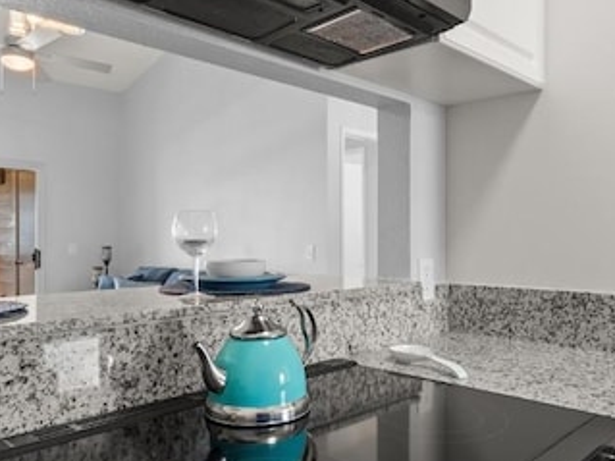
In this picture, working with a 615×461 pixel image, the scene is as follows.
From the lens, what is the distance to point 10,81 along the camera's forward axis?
23.2 feet

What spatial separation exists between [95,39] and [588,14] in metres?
5.88

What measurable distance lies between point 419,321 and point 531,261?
0.35 meters

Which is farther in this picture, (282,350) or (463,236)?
(463,236)

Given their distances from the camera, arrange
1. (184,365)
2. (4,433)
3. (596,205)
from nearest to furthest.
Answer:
1. (4,433)
2. (184,365)
3. (596,205)

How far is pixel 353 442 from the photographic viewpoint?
2.86ft

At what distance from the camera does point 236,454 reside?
0.83m

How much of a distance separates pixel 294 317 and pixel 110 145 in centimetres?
731

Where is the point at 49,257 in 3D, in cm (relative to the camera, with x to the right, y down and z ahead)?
(-311, 32, 737)

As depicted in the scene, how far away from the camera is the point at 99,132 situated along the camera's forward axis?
788 cm

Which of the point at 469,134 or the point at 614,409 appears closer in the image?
the point at 614,409

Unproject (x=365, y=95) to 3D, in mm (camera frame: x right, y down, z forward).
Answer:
(158, -361, 1551)

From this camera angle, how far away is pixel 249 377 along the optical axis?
0.93 m

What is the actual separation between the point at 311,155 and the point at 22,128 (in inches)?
170

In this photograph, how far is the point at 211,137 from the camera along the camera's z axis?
19.4 feet

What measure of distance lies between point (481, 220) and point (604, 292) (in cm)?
39

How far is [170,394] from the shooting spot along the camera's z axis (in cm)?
106

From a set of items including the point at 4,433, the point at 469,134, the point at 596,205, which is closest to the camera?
the point at 4,433

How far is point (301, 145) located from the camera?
15.3 feet

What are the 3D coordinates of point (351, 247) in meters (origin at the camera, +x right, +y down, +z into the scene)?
(0.38, 0.14, 4.82)

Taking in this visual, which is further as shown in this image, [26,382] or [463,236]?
[463,236]

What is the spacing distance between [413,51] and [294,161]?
3569mm

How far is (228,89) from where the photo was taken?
561cm
